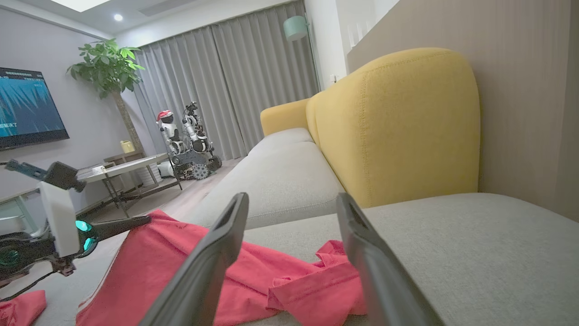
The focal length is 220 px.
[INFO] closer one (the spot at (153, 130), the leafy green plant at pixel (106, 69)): leafy green plant at pixel (106, 69)
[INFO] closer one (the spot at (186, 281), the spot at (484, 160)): spot at (186, 281)
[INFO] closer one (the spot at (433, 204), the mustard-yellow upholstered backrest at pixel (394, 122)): spot at (433, 204)
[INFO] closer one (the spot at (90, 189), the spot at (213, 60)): spot at (90, 189)
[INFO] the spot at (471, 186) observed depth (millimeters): 561
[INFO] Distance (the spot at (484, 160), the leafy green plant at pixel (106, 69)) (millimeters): 3767
